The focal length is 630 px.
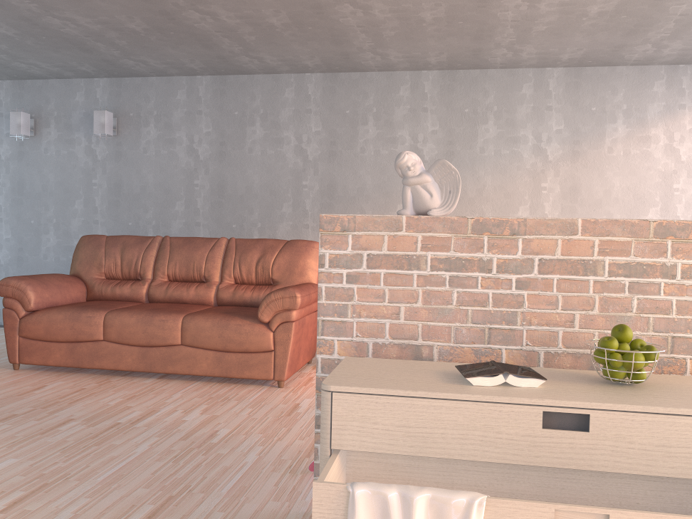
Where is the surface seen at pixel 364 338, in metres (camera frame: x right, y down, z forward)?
(0.06, 0.25, 2.02)

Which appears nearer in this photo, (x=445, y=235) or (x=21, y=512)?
(x=445, y=235)

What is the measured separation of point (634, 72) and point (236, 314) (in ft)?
12.6

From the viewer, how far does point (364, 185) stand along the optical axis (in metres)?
5.68

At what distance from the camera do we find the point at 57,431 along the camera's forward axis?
3.08 m

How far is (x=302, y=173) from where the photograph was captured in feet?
19.0

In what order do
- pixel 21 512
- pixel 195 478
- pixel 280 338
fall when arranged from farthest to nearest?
pixel 280 338 → pixel 195 478 → pixel 21 512

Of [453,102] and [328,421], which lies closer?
[328,421]

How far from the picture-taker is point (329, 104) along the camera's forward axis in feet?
18.7

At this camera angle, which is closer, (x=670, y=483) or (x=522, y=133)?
(x=670, y=483)

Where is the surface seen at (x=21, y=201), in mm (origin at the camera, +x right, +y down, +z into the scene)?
(-3241, -582, 6265)

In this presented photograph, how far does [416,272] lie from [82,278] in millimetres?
3823

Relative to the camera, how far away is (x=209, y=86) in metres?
5.90

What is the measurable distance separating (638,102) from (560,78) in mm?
661

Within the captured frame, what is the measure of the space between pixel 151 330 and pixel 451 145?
2988 mm

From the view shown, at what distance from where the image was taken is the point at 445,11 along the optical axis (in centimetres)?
412

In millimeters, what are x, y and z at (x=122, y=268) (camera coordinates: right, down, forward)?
(-1774, 68, 4986)

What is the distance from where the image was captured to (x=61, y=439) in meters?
2.96

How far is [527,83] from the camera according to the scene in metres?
5.42

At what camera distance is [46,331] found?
4.30 meters

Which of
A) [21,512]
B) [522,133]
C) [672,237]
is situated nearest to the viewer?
[672,237]

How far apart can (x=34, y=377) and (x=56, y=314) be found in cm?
44

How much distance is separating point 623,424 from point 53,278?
432 cm
